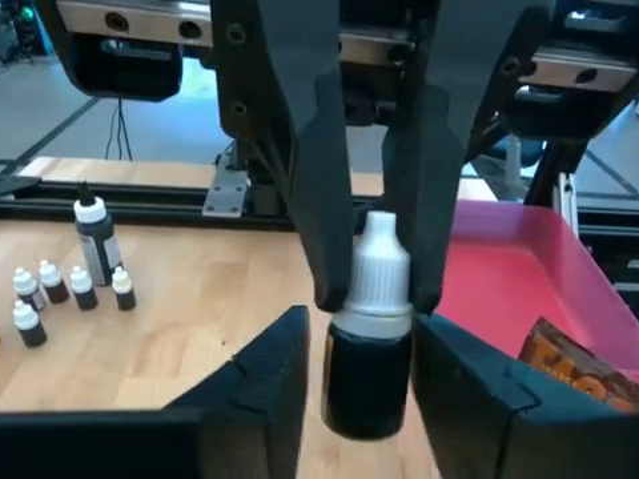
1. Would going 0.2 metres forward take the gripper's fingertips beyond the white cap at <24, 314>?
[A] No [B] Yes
A
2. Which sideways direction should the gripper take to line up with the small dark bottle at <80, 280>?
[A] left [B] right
A
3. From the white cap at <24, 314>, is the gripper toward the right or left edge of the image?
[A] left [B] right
B
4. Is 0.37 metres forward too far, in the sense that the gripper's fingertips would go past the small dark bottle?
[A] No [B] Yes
B
